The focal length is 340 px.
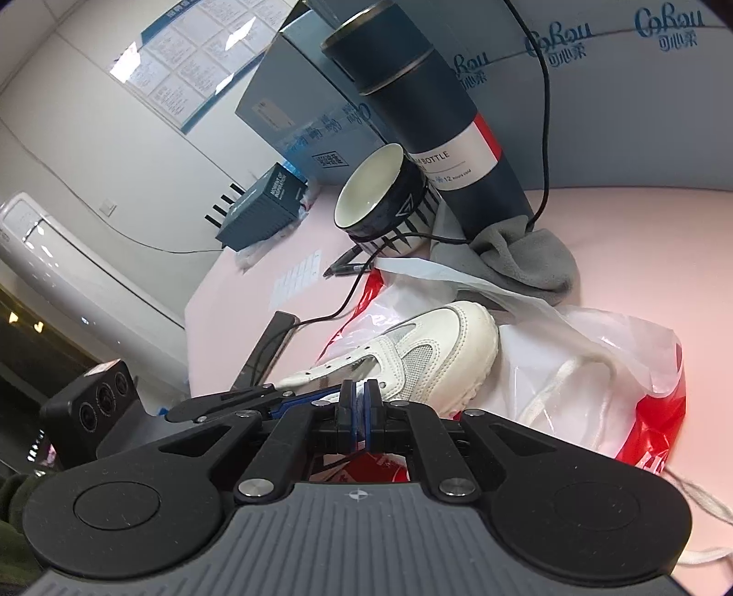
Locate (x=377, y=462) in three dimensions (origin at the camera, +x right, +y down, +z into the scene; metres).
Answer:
(0.016, 0.114, 0.232)

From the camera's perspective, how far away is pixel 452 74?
0.189m

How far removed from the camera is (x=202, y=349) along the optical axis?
705 mm

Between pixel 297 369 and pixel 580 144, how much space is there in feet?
1.238

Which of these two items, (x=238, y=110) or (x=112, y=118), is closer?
(x=238, y=110)

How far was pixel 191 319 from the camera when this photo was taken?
0.921m

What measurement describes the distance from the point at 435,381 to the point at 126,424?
211 millimetres

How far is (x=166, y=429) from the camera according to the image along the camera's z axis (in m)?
0.202

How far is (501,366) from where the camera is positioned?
0.210 meters

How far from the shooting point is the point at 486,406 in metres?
0.214

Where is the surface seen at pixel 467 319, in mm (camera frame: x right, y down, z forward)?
(73, 9, 217)

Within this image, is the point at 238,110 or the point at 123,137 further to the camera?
the point at 123,137

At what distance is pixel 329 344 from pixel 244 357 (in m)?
0.237

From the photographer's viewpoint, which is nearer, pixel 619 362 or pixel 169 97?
pixel 619 362

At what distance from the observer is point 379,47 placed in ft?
0.547

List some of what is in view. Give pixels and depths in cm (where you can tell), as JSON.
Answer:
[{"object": "lace", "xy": [563, 380]}, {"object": "white sneaker", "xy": [425, 348], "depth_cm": 21.8}]

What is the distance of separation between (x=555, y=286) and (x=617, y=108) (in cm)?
14.7

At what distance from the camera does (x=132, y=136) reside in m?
1.542
